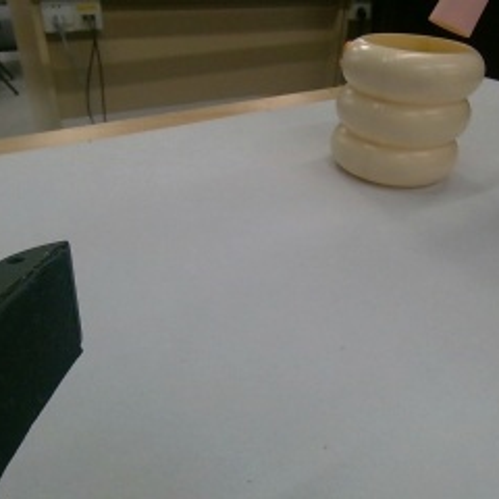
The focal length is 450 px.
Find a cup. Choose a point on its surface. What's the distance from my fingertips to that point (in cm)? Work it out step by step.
Where the fingertips would meet: pixel (292, 257), depth ~ 11.2 cm
Cup: pixel (412, 73), depth ~ 30.5 cm
Ahead = object depth - fingertip depth = 30.5 - 11.2 = 19.3 cm
Right of the fingertips ~ 9.9 cm
Down from the fingertips ~ -12.2 cm
Distance = sqrt(ahead**2 + right**2 + down**2) = sqrt(19.3**2 + 9.9**2 + (-12.2)**2) = 24.9 cm
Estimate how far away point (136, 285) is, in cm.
24.9
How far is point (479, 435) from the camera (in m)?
0.18
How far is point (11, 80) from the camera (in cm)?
304.3
